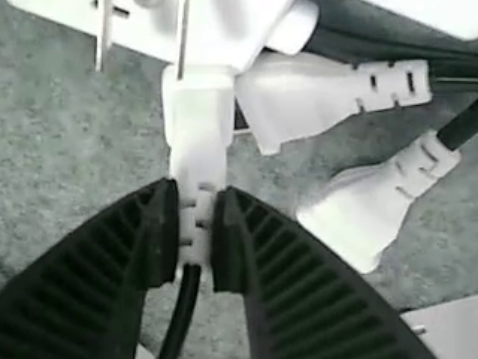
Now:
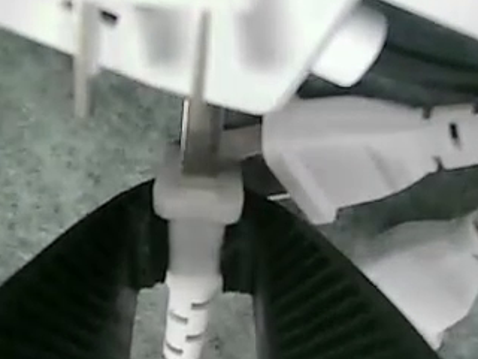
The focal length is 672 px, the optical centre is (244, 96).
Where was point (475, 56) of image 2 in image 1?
[391, 32]
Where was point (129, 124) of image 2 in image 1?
[134, 95]
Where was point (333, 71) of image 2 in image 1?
[283, 44]
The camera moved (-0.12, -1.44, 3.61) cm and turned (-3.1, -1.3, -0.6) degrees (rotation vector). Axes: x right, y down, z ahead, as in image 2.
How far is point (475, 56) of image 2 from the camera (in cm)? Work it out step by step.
Same point in image 1: (391, 32)
Lens distortion: small
With the camera's turn undone = (391, 32) rotated by (3.1, 1.3, 0.6) degrees = (409, -4)
Shift in x = 409 − 475 = -66 px
Pixels from centre = 409 − 244 = 165 px
Depth = (focal length × move right − pixels from centre × move ahead) ÷ shift = (672 × (-0.12) − 165 × 3.61) ÷ (-66) = (-80.64 − 595.65) ÷ (-66) = -676.29 ÷ (-66) = 10.2 cm
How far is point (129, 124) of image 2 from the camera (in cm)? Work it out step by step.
Same point in image 1: (134, 95)
Lens distortion: small
With the camera's turn undone = (134, 95) rotated by (3.1, 1.3, 0.6) degrees = (150, 58)
Shift in y = 58 − 124 = -66 px
Pixels from centre = 58 − 96 = -38 px
Depth = (focal length × move down − pixels from centre × move ahead) ÷ shift = (672 × (-1.44) − (-38) × 3.61) ÷ (-66) = (-967.68 − (-137.18)) ÷ (-66) = -830.5 ÷ (-66) = 12.6 cm
